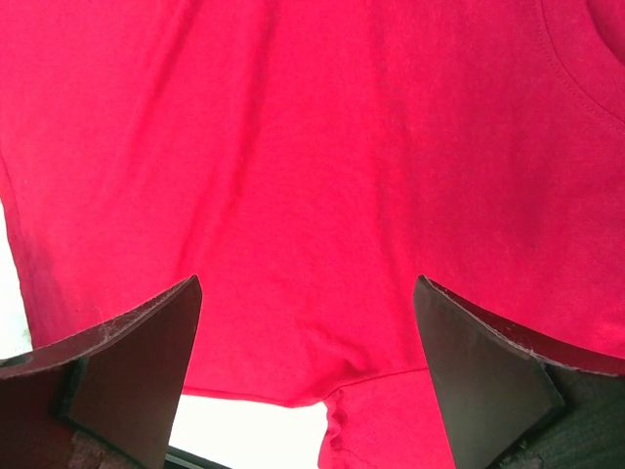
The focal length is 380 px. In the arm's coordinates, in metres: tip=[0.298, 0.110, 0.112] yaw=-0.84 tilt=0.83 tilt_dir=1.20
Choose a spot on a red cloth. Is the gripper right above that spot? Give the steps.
Red cloth: pixel (307, 155)
Going straight down, the gripper lands at: (377, 247)
Offset right in the picture ≈ -0.046 m
Offset up in the picture ≈ 0.056 m
Picture right, in the arm's axes = (cos(yaw), sin(yaw)) = (cos(-0.84), sin(-0.84)) = (0.667, -0.745)
Picture up, in the arm's axes = (-sin(yaw), cos(yaw)) = (0.745, 0.667)
Move = offset right × picture right + offset up × picture up = -0.046 × (0.667, -0.745) + 0.056 × (0.745, 0.667) = (0.011, 0.072) m
Goal = tip + move = (0.298, 0.110) + (0.011, 0.072) = (0.309, 0.182) m
Distance to move = √(0.011² + 0.072²) = 0.073 m
Lined up (within 0.02 m)? 0.073 ≥ 0.02, so no
